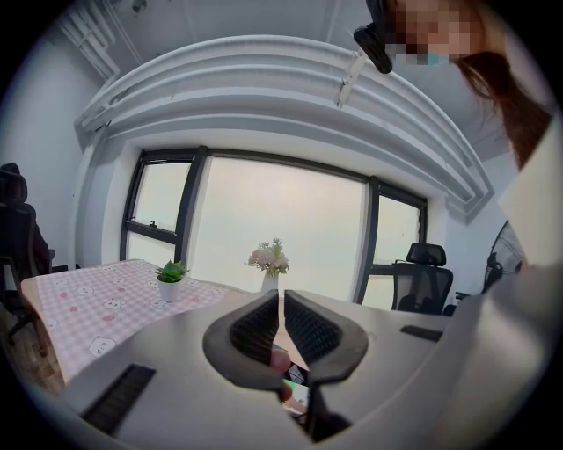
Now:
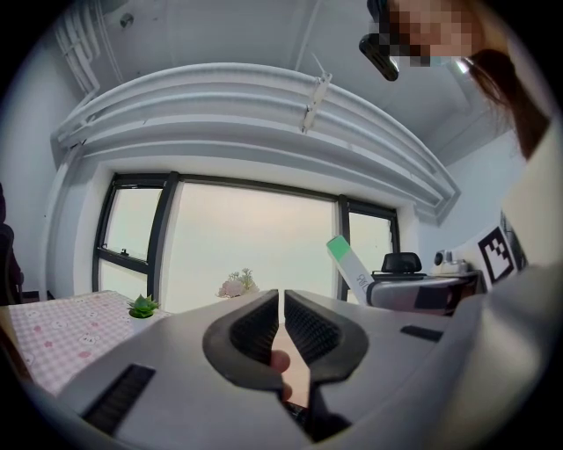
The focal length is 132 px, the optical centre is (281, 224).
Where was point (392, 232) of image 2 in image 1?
[421, 222]
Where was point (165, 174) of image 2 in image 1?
[194, 149]
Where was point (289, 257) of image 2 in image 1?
[315, 236]
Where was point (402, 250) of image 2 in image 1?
[428, 241]
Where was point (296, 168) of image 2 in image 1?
[330, 144]
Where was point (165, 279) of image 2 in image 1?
[193, 250]
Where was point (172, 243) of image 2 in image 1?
[201, 216]
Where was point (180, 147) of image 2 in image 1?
[210, 121]
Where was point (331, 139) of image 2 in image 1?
[366, 116]
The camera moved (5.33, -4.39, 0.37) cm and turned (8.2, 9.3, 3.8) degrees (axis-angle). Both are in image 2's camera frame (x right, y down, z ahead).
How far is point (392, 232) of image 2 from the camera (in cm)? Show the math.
Same point in image 1: (421, 222)
Lens distortion: too large to triangulate
Estimated depth ≈ 144.9 cm
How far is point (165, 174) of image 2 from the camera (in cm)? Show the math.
Same point in image 1: (194, 149)
Lens distortion: too large to triangulate
Estimated depth ≈ 102.7 cm
